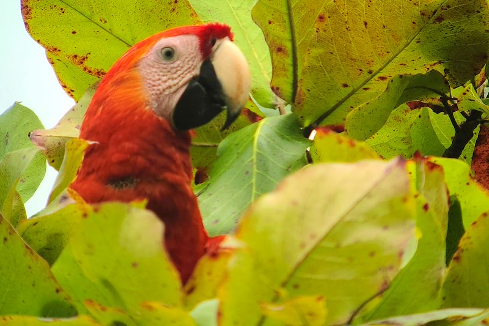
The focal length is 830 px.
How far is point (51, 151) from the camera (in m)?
1.068
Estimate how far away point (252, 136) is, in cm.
100.7
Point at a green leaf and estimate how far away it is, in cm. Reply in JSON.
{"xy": [427, 252], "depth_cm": 75.3}
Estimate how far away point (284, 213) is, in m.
0.657
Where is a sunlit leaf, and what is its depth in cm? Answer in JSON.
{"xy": [322, 240], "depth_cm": 66.7}
